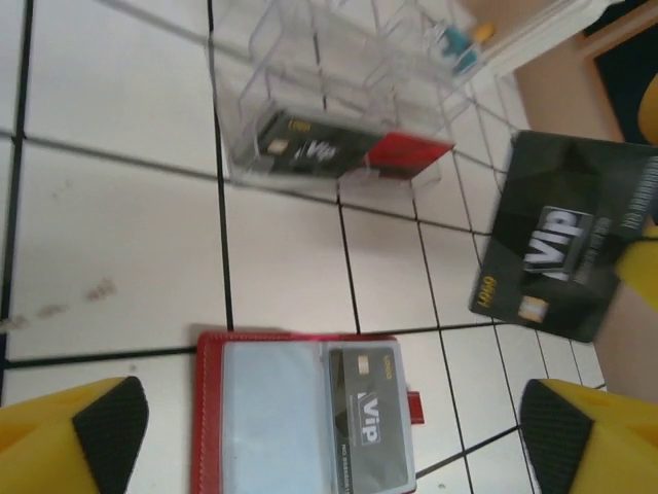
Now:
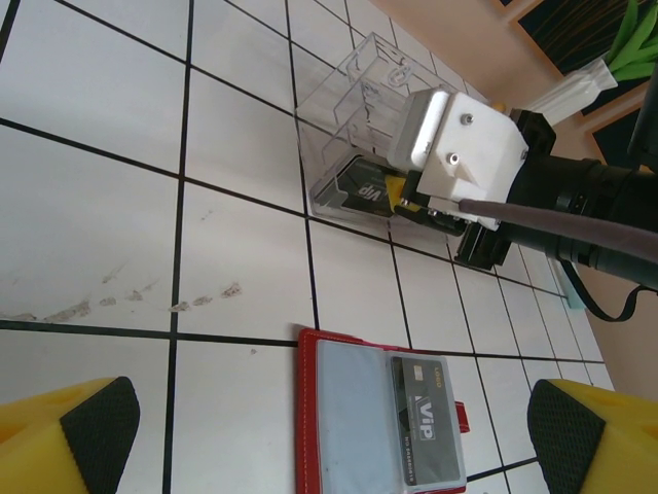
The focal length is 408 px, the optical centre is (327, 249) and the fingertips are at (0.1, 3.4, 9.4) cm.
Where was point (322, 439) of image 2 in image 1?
[226, 470]
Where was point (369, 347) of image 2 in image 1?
[298, 342]
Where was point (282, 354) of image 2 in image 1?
[176, 365]
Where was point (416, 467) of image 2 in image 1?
[354, 478]
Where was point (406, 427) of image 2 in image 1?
[343, 433]
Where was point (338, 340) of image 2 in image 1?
[255, 339]
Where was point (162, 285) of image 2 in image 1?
out of view
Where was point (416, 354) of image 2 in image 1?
[363, 342]
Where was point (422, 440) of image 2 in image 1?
[363, 446]
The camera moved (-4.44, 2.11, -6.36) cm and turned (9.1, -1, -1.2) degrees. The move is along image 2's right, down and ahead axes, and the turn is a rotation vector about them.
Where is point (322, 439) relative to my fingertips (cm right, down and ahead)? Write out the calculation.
Match in image 1: (226, 470)
Lens distortion: small
With the camera's turn undone = (226, 470) rotated by (-9.1, 1, 1.2) degrees = (217, 559)
Disparity in y = 559 - 439 = 120 px
Pixels from centre = 559 - 249 = 310 px
Depth = (focal length * move down - pixels from centre * move ahead) / disparity = (408 * 2.11 - 310 * (-6.36)) / 120 = (860.88 - (-1971.6)) / 120 = 2832.48 / 120 = 23.6 cm
Right of the camera = (x - centre x) * depth / focal length = (322 - 327) * 23.6 / 408 = -0.3 cm
Down from the camera = (y - centre y) * depth / focal length = (439 - 249) * 23.6 / 408 = 11.0 cm
From the fingertips = (right, down, depth) - fingertips = (-0.3, 11.0, 23.6) - (0.1, 3.4, 9.4) = (-0.4, 7.6, 14.2) cm
Between the fingers? no
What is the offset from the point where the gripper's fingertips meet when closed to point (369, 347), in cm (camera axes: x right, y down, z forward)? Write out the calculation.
Match in image 1: (298, 342)
Lens distortion: small
With the camera's turn undone = (298, 342) rotated by (-9.1, 1, 1.2) degrees = (301, 413)
Disparity in x = 301 - 369 = -68 px
Pixels from centre = 301 - 327 = -26 px
Depth = (focal length * move right - pixels from centre * move ahead) / disparity = (408 * (-4.44) - (-26) * (-6.36)) / (-68) = (-1811.52 - 165.36) / (-68) = -1976.88 / (-68) = 29.1 cm
Right of the camera = (x - centre x) * depth / focal length = (369 - 327) * 29.1 / 408 = 3.0 cm
Down from the camera = (y - centre y) * depth / focal length = (347 - 249) * 29.1 / 408 = 7.0 cm
From the fingertips = (right, down, depth) - fingertips = (3.0, 7.0, 29.1) - (0.1, 3.4, 9.4) = (2.9, 3.6, 19.7) cm
Between the fingers? no
